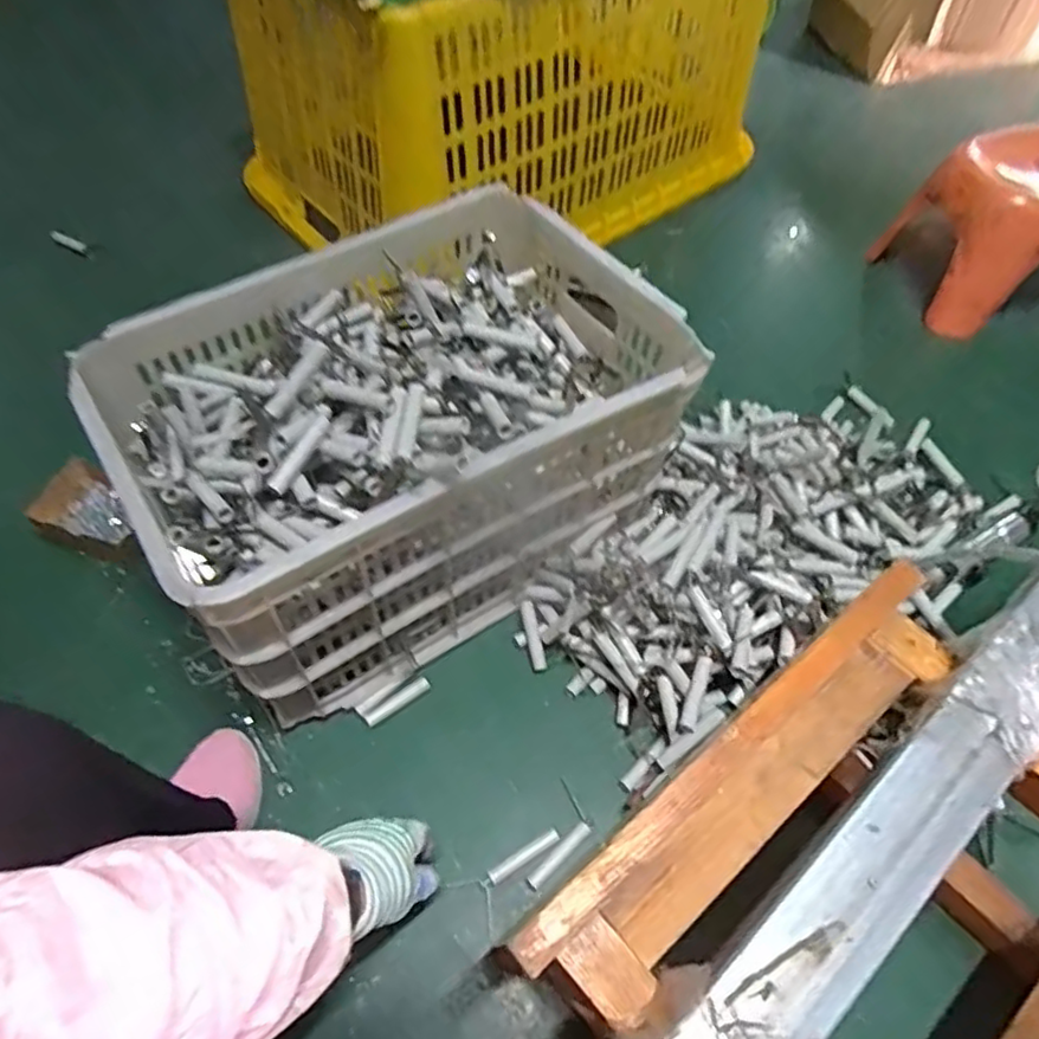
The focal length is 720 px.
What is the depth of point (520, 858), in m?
0.68
